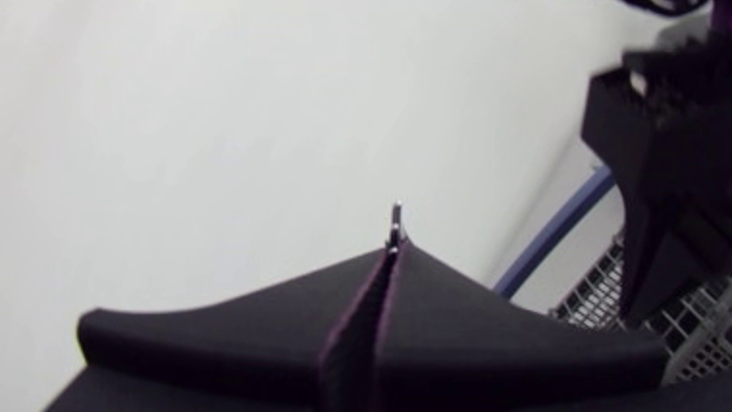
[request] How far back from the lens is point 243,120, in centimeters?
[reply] 74.8 centimeters
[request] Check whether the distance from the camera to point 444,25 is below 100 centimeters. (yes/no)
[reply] yes
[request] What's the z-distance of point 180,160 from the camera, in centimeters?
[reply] 73.9 centimeters
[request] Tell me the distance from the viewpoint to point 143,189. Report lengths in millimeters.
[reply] 734 millimeters
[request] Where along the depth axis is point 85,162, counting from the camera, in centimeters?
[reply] 71.8 centimeters
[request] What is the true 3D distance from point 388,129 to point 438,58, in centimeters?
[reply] 16.9 centimeters
